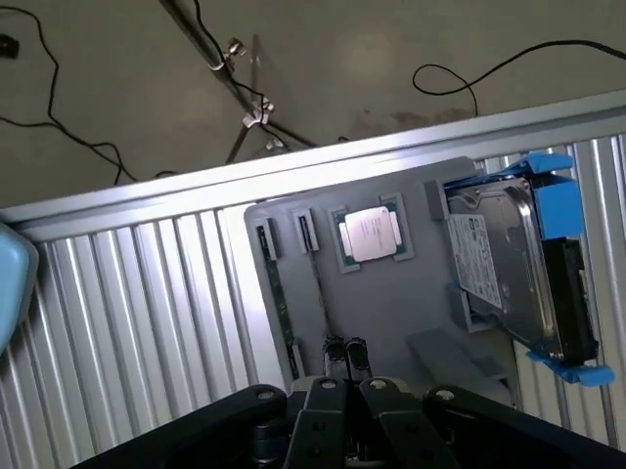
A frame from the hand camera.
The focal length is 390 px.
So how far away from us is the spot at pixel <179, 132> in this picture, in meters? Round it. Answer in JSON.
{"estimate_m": 1.19}
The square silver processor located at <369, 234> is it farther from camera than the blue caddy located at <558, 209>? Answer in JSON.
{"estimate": true}
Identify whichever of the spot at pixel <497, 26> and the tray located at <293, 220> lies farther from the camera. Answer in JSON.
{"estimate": "spot at pixel <497, 26>"}
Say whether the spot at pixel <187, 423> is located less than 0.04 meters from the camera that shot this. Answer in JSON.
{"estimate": false}
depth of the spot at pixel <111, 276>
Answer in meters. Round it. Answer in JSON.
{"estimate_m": 0.35}
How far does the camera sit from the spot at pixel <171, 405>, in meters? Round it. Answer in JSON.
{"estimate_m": 0.36}
